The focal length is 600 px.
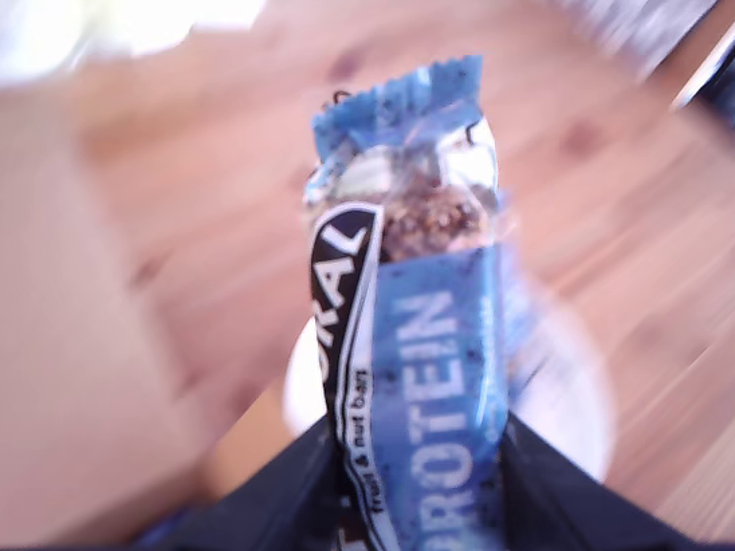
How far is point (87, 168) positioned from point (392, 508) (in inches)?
18.90

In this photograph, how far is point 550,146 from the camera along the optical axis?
65.1cm

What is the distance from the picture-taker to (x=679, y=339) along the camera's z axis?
1.648 ft

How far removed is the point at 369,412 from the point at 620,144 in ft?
2.19

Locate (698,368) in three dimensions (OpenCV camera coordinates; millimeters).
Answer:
(271, 76, 486)

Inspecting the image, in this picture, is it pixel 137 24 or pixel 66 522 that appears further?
pixel 137 24

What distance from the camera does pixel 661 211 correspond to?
2.014ft

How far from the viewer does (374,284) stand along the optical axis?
0.10 m

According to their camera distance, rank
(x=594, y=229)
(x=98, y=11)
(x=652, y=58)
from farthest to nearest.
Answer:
1. (x=652, y=58)
2. (x=594, y=229)
3. (x=98, y=11)

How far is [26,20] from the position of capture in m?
0.46

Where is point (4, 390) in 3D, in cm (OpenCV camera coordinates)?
(-17.8, 5.7, 30.6)

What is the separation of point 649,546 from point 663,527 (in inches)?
0.40

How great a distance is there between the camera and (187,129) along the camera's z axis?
21.94 inches

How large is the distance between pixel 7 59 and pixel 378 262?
1.547 feet

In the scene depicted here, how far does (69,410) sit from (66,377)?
22 millimetres

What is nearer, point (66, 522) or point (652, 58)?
point (66, 522)

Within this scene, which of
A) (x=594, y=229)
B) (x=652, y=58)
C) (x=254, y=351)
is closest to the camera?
(x=254, y=351)

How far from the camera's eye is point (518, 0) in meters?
0.86

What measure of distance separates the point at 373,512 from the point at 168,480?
24.7 cm

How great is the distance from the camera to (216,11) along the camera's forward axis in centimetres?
55.8

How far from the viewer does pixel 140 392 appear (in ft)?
1.09

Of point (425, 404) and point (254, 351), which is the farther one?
point (254, 351)

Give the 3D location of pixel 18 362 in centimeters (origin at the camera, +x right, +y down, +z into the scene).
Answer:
(-17.9, 4.5, 32.1)
